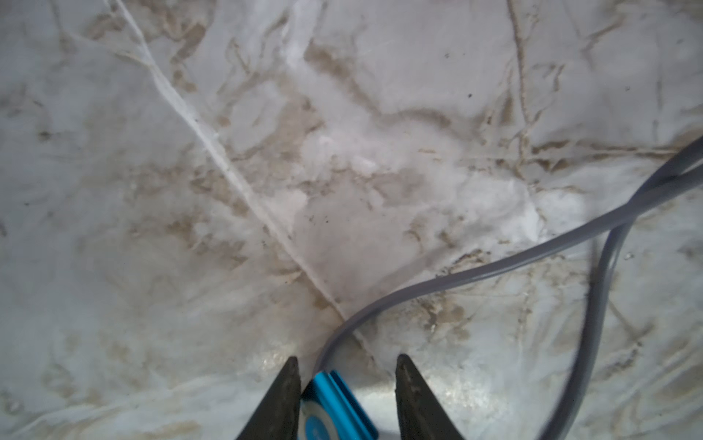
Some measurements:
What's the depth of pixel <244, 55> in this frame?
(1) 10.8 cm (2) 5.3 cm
1
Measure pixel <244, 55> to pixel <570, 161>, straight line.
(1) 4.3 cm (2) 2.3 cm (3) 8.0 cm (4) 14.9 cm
4
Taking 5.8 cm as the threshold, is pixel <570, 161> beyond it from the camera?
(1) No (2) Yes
2
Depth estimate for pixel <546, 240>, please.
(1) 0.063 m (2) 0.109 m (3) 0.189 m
2
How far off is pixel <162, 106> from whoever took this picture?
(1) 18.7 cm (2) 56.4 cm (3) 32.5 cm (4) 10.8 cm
4
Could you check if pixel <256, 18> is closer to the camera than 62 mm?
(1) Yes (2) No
2
